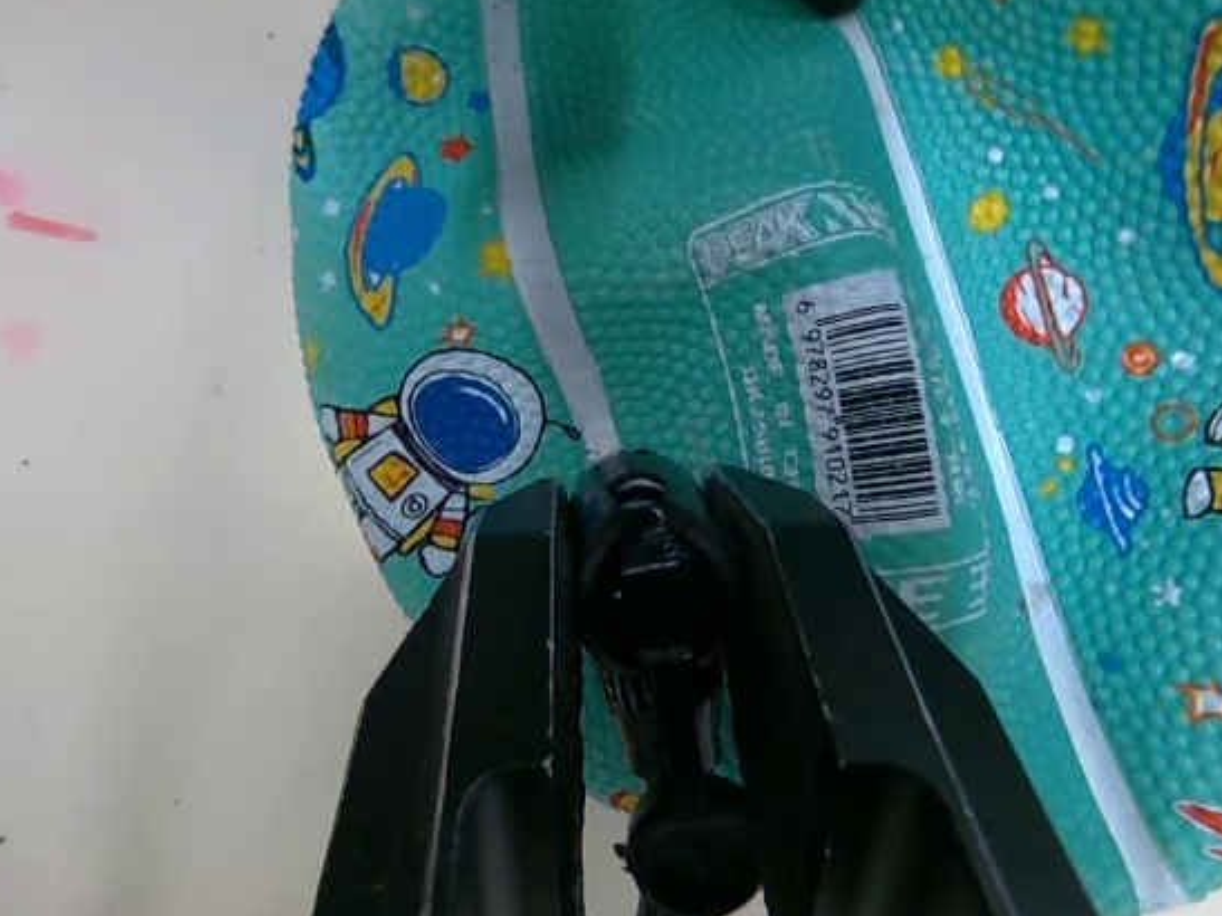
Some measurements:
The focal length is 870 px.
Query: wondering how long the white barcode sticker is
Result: Around 3.1 centimetres long.
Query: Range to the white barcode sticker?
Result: I'd say 10.7 centimetres.
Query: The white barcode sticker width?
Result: Best guess: 1.4 centimetres.
